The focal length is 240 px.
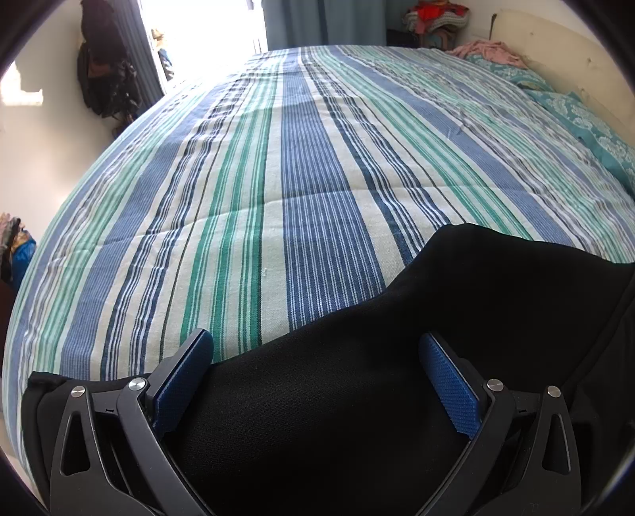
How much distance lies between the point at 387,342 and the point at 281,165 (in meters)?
0.182

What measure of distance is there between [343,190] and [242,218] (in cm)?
8.1

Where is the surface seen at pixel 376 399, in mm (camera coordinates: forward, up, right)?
(82, -53, 24)

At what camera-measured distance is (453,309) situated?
99 mm

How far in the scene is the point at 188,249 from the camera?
16.6cm

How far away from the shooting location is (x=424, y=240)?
14.5 cm

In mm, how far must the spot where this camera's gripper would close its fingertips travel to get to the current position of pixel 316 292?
19

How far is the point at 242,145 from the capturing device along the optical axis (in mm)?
257

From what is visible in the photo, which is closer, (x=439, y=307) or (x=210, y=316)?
(x=439, y=307)

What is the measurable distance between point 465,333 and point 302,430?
0.083m

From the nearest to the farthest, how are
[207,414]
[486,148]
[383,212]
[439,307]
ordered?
[207,414] → [439,307] → [383,212] → [486,148]

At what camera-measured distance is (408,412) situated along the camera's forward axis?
0.078m

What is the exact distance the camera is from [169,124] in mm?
381

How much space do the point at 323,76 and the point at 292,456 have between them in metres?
0.660

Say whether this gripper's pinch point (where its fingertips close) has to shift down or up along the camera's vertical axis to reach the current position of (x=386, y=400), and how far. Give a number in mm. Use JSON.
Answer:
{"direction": "down", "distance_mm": 19}

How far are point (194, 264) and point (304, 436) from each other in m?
0.131

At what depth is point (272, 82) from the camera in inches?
18.26

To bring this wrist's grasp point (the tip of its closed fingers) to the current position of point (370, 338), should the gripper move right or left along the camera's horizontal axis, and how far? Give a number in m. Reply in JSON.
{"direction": "right", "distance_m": 0.024}

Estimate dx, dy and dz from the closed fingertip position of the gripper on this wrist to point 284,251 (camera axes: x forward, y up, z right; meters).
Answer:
(0.021, 0.042, -0.018)

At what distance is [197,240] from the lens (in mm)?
172

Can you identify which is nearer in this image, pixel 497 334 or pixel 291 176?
pixel 497 334

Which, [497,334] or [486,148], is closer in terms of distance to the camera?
[497,334]

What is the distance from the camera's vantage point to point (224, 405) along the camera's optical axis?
3.05 inches

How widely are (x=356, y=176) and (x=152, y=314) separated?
0.613 ft

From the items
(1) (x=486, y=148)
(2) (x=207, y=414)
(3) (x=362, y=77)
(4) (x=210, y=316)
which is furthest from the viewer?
(3) (x=362, y=77)

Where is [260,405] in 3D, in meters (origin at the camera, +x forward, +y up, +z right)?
(0.078, -0.053, -0.020)

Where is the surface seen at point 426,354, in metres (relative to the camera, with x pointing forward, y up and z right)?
(0.093, -0.040, 0.048)
